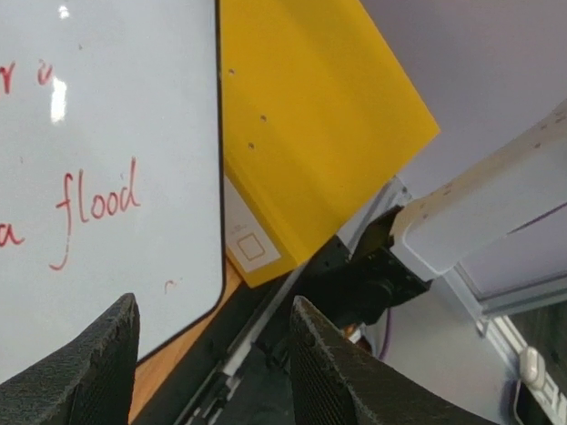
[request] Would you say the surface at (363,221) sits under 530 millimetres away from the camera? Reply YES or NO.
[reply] NO.
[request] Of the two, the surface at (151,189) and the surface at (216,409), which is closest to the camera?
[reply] The surface at (151,189).
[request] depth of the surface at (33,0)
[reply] 309 millimetres.
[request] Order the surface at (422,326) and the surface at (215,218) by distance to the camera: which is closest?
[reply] The surface at (215,218).
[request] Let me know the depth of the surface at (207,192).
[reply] 481 millimetres.
